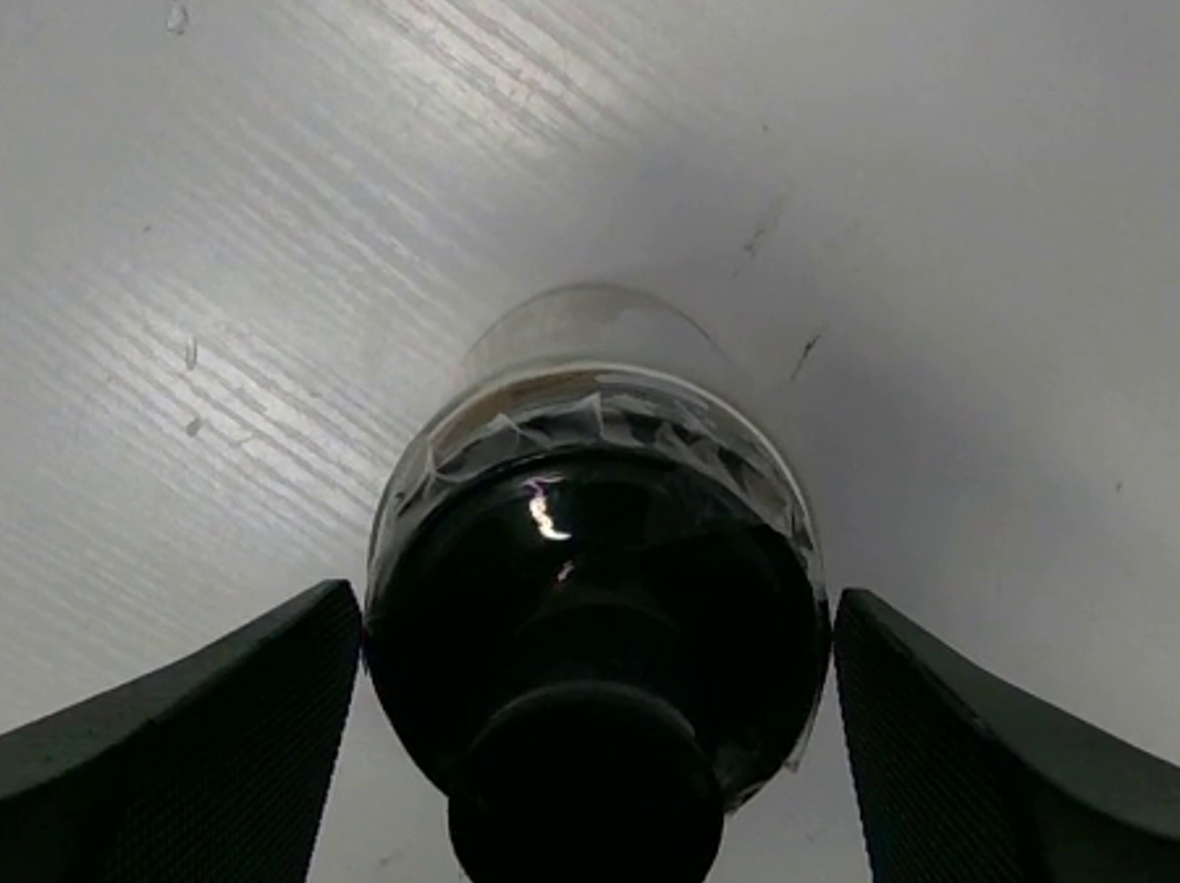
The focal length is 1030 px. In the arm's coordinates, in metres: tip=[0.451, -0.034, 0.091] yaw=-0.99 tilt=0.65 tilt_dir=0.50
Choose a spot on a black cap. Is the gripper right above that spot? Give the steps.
Black cap: pixel (588, 821)
Going straight down, the gripper lands at: (589, 602)
Offset right in the image ≈ 0.000 m
Offset up in the image ≈ 0.000 m
Image right, in the arm's axes = (cos(yaw), sin(yaw)) = (cos(-0.99), sin(-0.99)) = (0.549, -0.836)
Image up, in the arm's axes = (-sin(yaw), cos(yaw)) = (0.836, 0.549)
Move = offset right × image right + offset up × image up = 0.000 × (0.549, -0.836) + 0.000 × (0.836, 0.549) = (0.000, 0.000) m
Goal = tip + move = (0.451, -0.034) + (0.000, 0.000) = (0.451, -0.034) m
Distance to move = √(0.000² + 0.000²) = 0.000 m
Lined up (within 0.02 m)? 0.000 < 0.02, so yes
